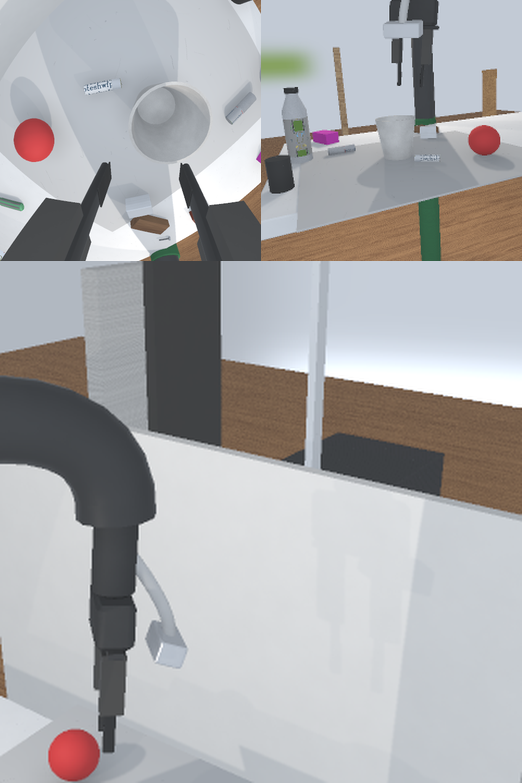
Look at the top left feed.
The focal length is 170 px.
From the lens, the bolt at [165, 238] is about 37.0 cm away.
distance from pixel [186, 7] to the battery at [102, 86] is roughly 16.5 cm
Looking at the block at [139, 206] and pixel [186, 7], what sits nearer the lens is pixel [186, 7].
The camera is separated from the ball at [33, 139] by 19.1 cm.
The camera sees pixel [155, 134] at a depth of 22.2 cm.
